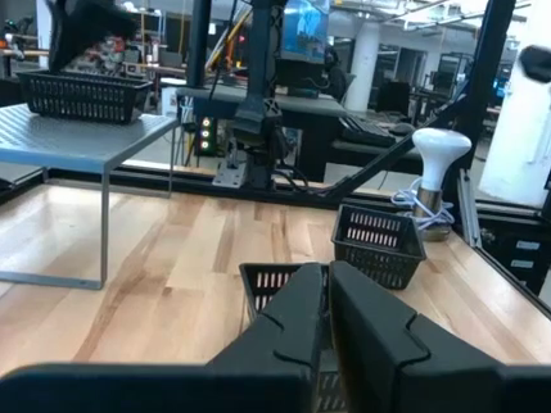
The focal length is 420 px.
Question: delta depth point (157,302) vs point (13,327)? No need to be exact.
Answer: 6 cm.

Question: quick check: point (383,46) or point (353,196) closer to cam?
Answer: Point (353,196) is closer to the camera.

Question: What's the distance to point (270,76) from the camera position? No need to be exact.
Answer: 71 cm from the camera.

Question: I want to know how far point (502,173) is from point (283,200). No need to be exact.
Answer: They're about 339 cm apart.

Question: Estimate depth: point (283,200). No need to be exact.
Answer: 75 cm, roughly.

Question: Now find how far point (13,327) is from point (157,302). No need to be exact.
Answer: Approximately 12 cm.

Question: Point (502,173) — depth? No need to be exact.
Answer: It's 351 cm away.

